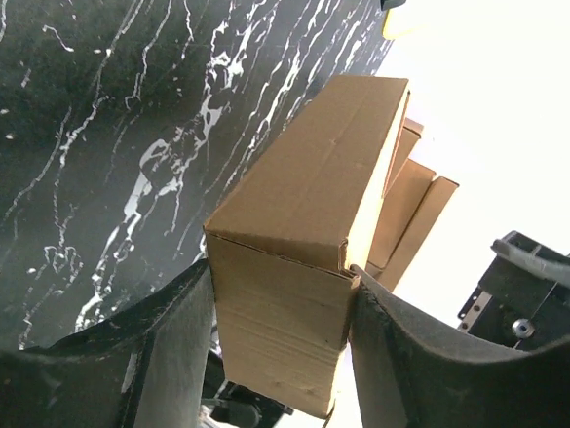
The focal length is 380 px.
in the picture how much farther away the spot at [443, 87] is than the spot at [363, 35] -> The spot at [443, 87] is farther by 25.8 cm.
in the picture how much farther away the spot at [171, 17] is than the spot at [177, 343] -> The spot at [171, 17] is farther by 8.5 cm.
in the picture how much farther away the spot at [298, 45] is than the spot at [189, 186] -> The spot at [298, 45] is farther by 4.5 cm.
